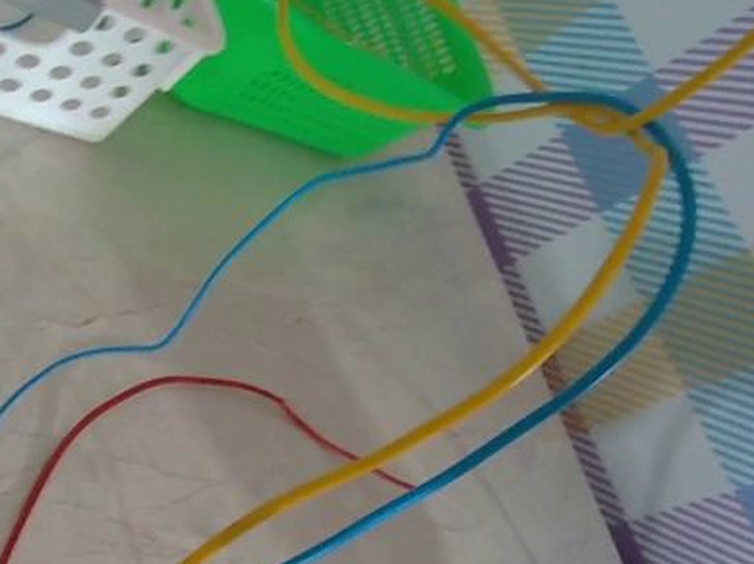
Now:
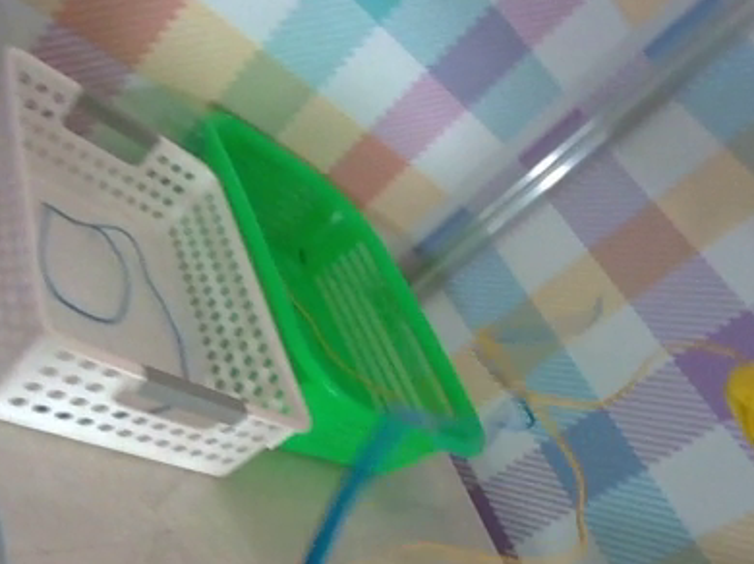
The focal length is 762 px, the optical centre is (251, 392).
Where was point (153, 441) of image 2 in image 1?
out of view
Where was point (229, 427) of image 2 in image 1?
[82, 41]
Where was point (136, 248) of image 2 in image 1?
out of view
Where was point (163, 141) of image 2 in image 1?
out of view
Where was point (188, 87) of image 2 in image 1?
out of view
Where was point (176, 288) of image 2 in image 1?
out of view
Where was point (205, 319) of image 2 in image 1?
out of view
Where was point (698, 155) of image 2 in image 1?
out of view
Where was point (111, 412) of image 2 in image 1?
out of view
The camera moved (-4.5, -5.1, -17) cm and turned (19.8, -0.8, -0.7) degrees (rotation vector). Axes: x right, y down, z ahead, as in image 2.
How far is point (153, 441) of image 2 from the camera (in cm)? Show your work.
In image 1: out of view, so can't triangulate
Estimated depth ≈ 48.5 cm
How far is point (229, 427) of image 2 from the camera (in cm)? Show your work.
In image 1: (82, 41)
Lens distortion: small
Corrected for the turn = (82, 41) rotated by (-19.8, 0.8, 0.7) degrees = (110, 325)
Shift in x = 110 - 229 = -119 px
Pixels from centre = 110 - 251 = -141 px
Depth = (focal length × move right - pixels from centre × move ahead) / shift = (762 × (-4.5) - (-141) × (-17)) / (-119) = (-3429 - 2397) / (-119) = -5826 / (-119) = 49.0 cm
